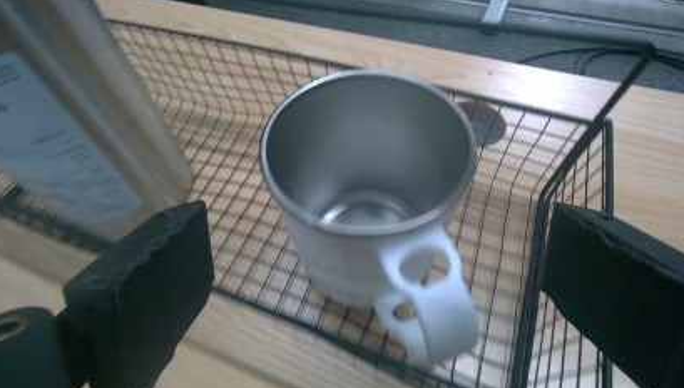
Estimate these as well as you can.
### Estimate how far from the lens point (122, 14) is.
41.9 cm

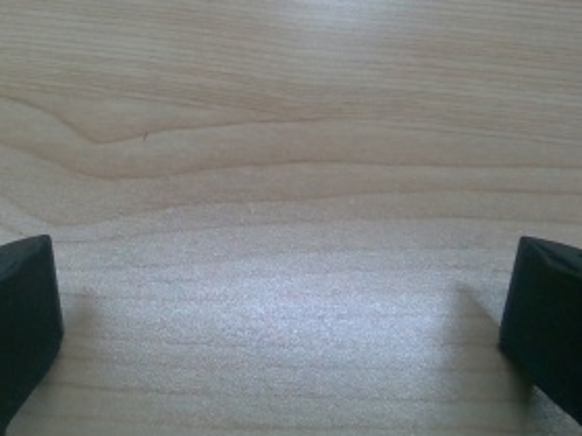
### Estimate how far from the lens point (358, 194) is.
11.5 cm

